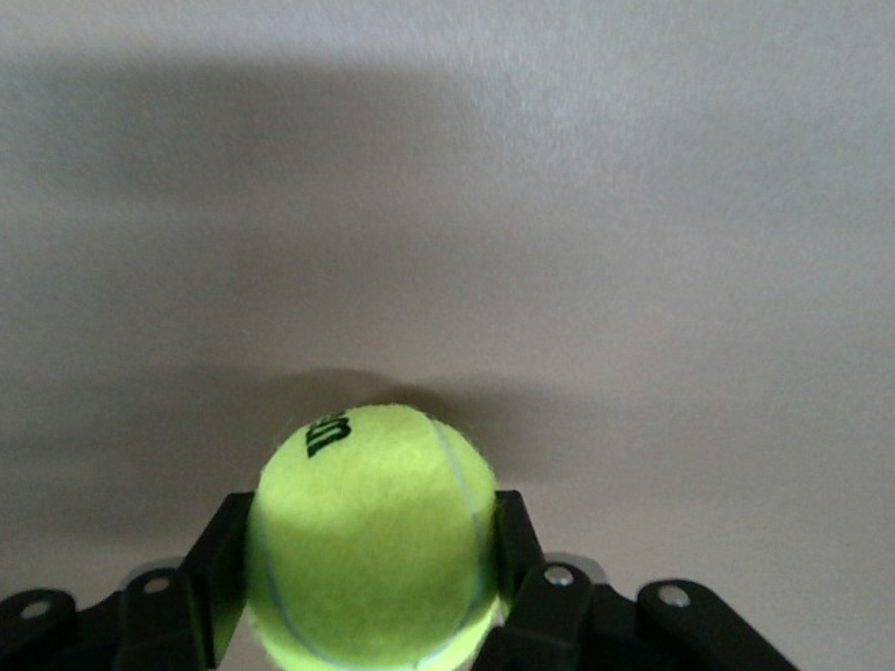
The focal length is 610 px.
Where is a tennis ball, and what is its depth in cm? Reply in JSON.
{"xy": [373, 576], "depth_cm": 12.5}
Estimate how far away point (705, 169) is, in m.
0.164
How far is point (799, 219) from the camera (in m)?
0.170
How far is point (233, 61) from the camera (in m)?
0.148
